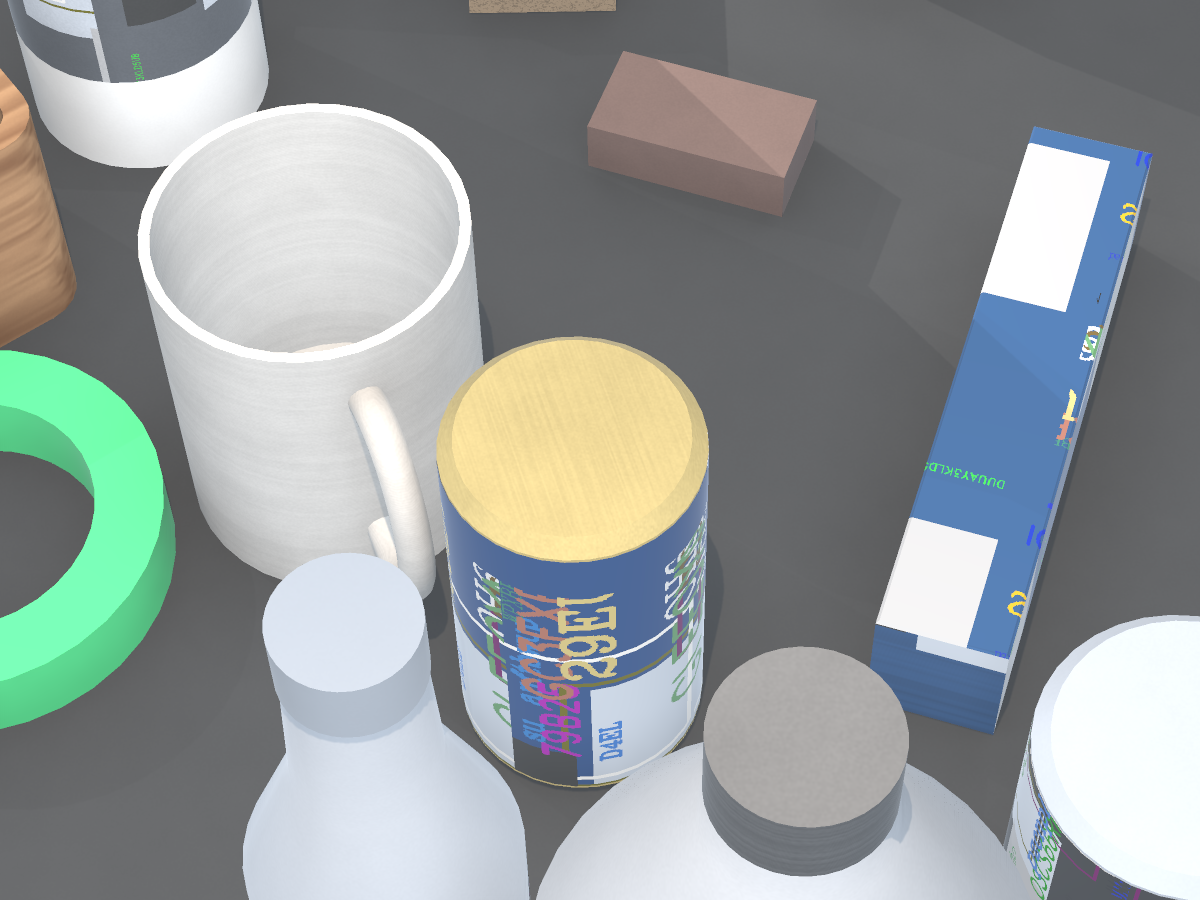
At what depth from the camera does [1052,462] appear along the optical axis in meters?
0.755

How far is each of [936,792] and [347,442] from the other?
0.300 metres

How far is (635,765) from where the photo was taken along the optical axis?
0.740m

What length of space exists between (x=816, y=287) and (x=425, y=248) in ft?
0.440

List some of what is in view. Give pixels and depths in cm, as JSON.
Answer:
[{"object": "can", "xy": [576, 556], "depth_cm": 64.9}, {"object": "mug", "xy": [305, 277], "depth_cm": 80.2}]

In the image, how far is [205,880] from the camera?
28.89 inches

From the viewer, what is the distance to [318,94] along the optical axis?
892mm

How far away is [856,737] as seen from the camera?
40.3 centimetres

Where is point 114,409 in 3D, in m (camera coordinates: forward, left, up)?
(0.792, 0.139, 0.012)

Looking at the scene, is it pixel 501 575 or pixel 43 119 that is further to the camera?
pixel 43 119

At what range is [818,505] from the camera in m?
0.799

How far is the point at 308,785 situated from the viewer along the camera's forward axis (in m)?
0.537

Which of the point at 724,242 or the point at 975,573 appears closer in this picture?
the point at 975,573

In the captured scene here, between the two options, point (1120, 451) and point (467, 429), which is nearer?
point (467, 429)

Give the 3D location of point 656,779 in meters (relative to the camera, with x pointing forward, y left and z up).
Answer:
(0.457, -0.009, -0.055)

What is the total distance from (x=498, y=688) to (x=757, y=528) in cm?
11.5

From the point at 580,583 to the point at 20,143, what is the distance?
234mm

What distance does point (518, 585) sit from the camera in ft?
2.177
